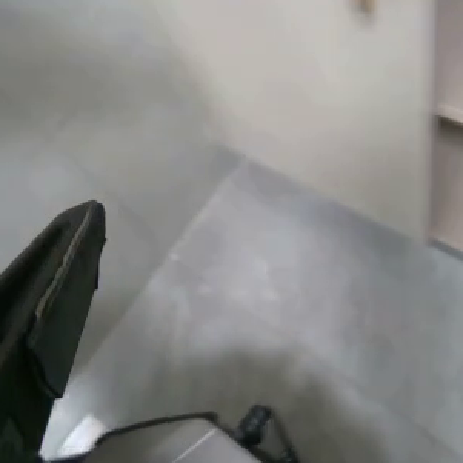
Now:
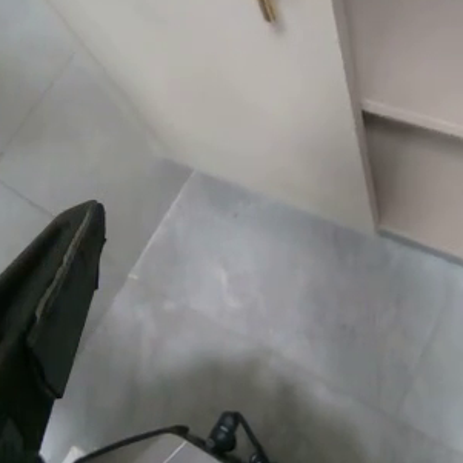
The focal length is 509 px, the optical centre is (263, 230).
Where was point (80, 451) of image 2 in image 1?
[106, 426]
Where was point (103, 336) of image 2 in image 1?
[138, 313]
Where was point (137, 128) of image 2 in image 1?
[194, 111]
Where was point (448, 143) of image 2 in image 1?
out of view
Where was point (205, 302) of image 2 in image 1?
[242, 291]
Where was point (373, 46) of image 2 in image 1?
[453, 50]
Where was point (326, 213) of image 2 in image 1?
[377, 215]
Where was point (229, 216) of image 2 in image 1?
[275, 208]
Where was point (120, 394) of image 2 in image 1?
[149, 372]
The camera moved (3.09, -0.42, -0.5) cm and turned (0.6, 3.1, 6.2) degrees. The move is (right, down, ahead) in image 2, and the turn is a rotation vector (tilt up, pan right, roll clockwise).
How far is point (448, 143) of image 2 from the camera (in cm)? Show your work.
Same point in image 1: out of view, so can't triangulate
Depth by eye ≈ 77.5 cm
